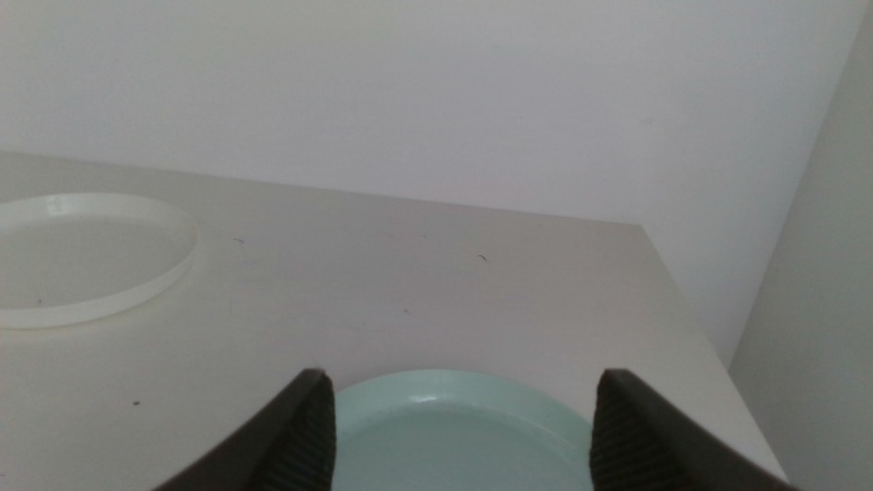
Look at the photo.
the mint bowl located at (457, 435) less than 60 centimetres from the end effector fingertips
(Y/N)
Y
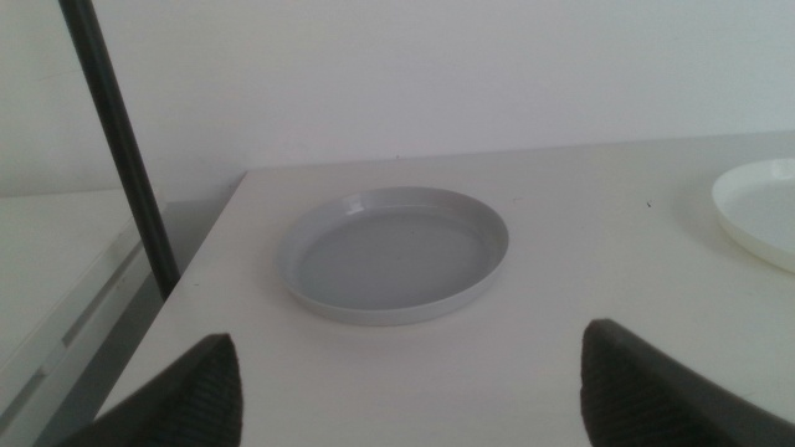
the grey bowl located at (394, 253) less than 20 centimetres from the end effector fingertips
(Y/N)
N
